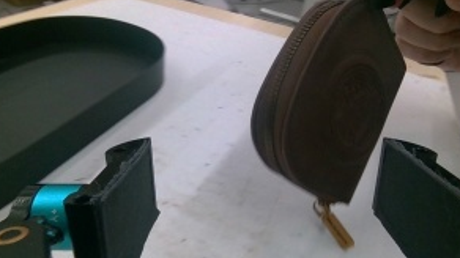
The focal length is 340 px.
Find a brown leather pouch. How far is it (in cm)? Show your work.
Location: (333, 81)
Opposite edges: (290, 178), (368, 4)
Size in the image = √((368 − 290)² + (178 − 4)²) = 191 px
Actual size ≈ 9.6 cm
Distance from the camera = focal length × actual size ÷ size in the image = 340 × 9.6 ÷ 191 = 17.1 cm
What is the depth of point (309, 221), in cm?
22.2
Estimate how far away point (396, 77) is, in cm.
18.8
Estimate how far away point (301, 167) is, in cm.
16.6
